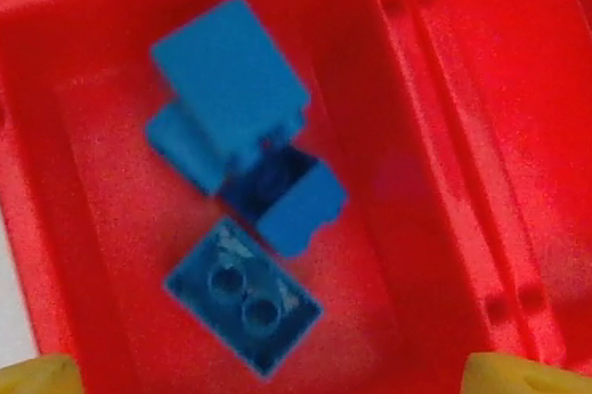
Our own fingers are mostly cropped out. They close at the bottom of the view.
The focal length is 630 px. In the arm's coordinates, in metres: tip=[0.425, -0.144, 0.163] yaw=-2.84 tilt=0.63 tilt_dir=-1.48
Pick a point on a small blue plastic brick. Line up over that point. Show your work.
Small blue plastic brick: at (230, 283)
Where the gripper would land: (217, 315)
Gap right in the picture ≈ 0.004 m
Gap up in the picture ≈ 0.010 m
Picture right, in the arm's axes = (cos(yaw), sin(yaw)) = (cos(-2.84), sin(-2.84)) = (-0.955, -0.297)
Picture up, in the arm's axes = (-sin(yaw), cos(yaw)) = (0.297, -0.955)
Move = gap right * picture right + gap up * picture up = 0.004 * (-0.955, -0.297) + 0.010 * (0.297, -0.955) = (-0.001, -0.011) m
Goal = tip + move = (0.425, -0.144) + (-0.001, -0.011) = (0.424, -0.155) m
Length of the move = sqrt((-0.001)^2 + (-0.011)^2) = 0.011 m
Lined up already (within 0.02 m)? 0.011 < 0.02, so yes
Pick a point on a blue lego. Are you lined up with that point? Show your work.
Blue lego: at (240, 106)
Where the gripper would land: (217, 315)
Gap right in the picture ≈ 0.003 m
Gap up in the picture ≈ 0.062 m
Picture right, in the arm's axes = (cos(yaw), sin(yaw)) = (cos(-2.84), sin(-2.84)) = (-0.955, -0.297)
Picture up, in the arm's axes = (-sin(yaw), cos(yaw)) = (0.297, -0.955)
Move = gap right * picture right + gap up * picture up = 0.003 * (-0.955, -0.297) + 0.062 * (0.297, -0.955) = (0.016, -0.060) m
Goal = tip + move = (0.425, -0.144) + (0.016, -0.060) = (0.441, -0.204) m
Length of the move = sqrt(0.016^2 + (-0.060)^2) = 0.062 m
Lined up (within 0.02 m)? 0.062 >= 0.02, so no
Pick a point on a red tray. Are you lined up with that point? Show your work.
Red tray: at (527, 39)
Where the gripper would land: (217, 315)
Gap right in the picture ≈ 0.128 m
Gap up in the picture ≈ 0.107 m
Picture right, in the arm's axes = (cos(yaw), sin(yaw)) = (cos(-2.84), sin(-2.84)) = (-0.955, -0.297)
Picture up, in the arm's axes = (-sin(yaw), cos(yaw)) = (0.297, -0.955)
Move = gap right * picture right + gap up * picture up = 0.128 * (-0.955, -0.297) + 0.107 * (0.297, -0.955) = (-0.090, -0.140) m
Goal = tip + move = (0.425, -0.144) + (-0.090, -0.140) = (0.335, -0.284) m
Length of the move = sqrt((-0.090)^2 + (-0.140)^2) = 0.166 m
Lined up (within 0.02 m)? 0.166 >= 0.02, so no
